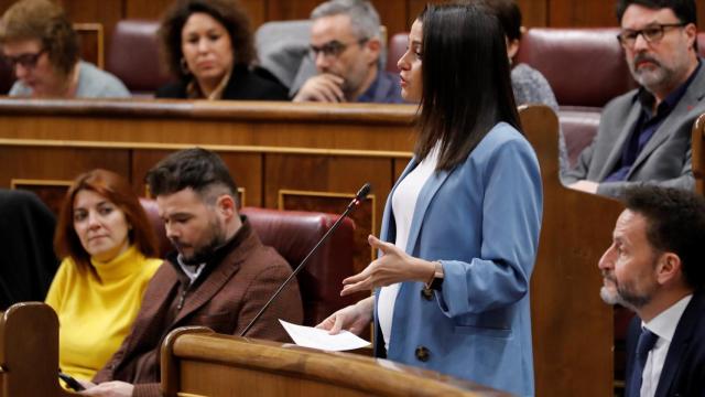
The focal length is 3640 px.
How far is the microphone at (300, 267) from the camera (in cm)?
676.1
